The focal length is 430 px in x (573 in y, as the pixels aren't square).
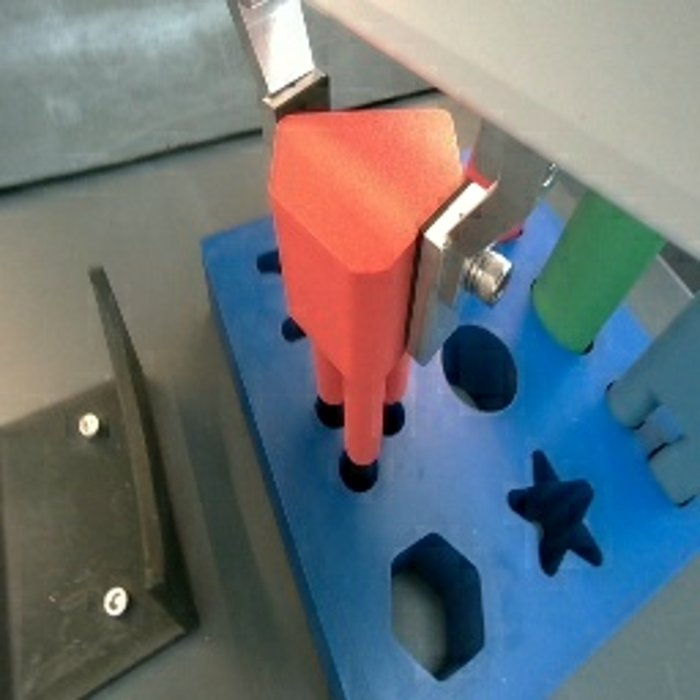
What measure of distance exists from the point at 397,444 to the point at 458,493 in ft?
0.108

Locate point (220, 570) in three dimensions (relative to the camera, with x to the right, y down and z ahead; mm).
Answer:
(-64, 86, 222)

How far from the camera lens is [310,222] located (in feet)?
0.372

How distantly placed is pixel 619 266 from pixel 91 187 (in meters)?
0.356

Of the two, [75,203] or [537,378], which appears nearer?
[537,378]

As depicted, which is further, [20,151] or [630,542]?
[20,151]

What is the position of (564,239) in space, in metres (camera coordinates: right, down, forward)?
(0.121, -0.045, 0.230)

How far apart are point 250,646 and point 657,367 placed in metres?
0.222

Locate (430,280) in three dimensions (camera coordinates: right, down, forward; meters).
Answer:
(0.024, -0.014, 0.114)

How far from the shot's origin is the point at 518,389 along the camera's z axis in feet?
0.754

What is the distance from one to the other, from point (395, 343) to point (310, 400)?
0.090 meters

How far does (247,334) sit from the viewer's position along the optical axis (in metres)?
0.226

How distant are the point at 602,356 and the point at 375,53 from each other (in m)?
0.292

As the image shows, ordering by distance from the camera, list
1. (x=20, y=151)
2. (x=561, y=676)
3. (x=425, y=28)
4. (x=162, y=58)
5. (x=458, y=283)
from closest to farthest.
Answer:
1. (x=425, y=28)
2. (x=458, y=283)
3. (x=561, y=676)
4. (x=20, y=151)
5. (x=162, y=58)

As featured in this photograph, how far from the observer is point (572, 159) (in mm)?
68

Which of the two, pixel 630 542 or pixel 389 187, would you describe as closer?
pixel 389 187

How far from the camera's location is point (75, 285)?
0.287 metres

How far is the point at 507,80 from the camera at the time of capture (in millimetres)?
69

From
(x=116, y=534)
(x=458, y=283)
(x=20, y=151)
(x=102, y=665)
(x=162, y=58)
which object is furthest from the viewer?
(x=162, y=58)

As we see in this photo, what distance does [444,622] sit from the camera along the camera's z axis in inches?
8.69

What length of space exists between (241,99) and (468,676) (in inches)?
13.88

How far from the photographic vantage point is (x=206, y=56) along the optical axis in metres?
0.351

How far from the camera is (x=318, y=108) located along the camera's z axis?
14.1cm
